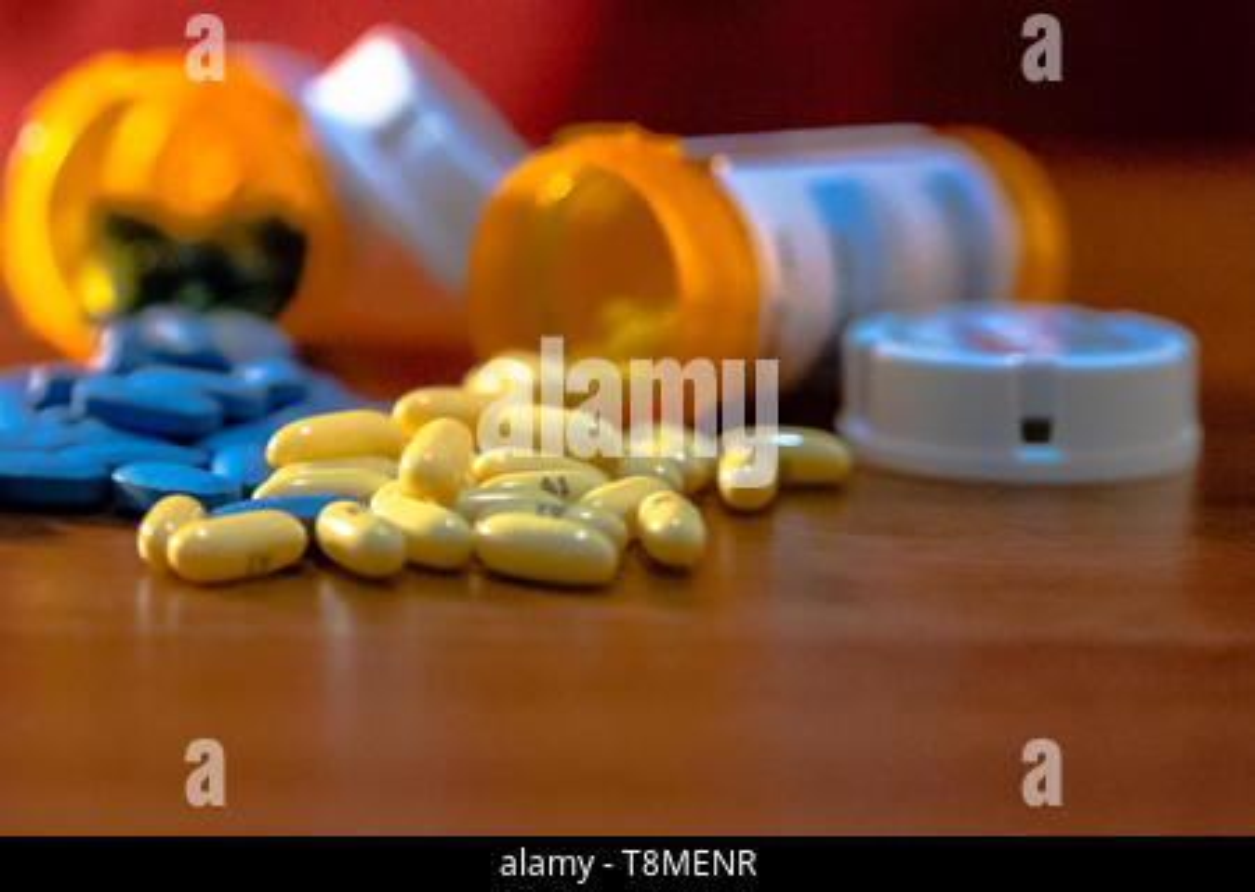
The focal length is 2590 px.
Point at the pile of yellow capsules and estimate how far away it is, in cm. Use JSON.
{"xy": [475, 494], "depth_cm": 28.1}
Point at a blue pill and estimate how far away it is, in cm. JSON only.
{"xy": [149, 408], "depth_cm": 30.8}
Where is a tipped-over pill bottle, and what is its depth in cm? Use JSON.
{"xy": [754, 238], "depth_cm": 33.2}
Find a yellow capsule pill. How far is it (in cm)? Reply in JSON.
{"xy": [567, 514], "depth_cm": 27.3}
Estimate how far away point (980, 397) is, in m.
0.309
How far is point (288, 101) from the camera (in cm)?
37.3
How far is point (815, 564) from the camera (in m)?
0.278
